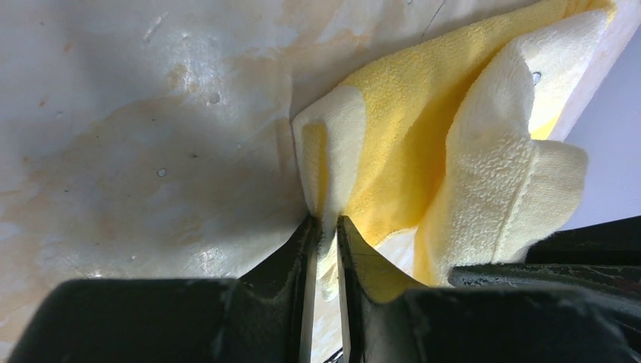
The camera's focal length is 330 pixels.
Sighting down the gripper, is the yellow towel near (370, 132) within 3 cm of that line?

No.

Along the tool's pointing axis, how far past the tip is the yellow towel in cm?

Estimated 1.0 cm.

